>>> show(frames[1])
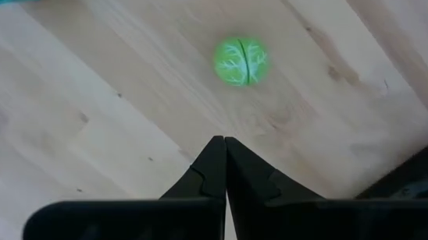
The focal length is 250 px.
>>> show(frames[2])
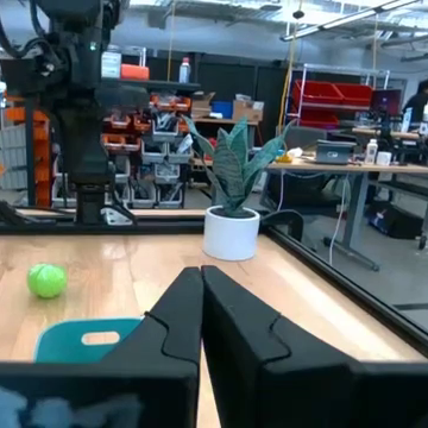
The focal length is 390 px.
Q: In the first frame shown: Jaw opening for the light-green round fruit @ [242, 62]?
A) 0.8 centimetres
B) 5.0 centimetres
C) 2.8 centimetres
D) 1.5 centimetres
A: B
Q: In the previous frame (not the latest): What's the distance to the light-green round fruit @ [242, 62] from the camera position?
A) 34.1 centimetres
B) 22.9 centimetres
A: B
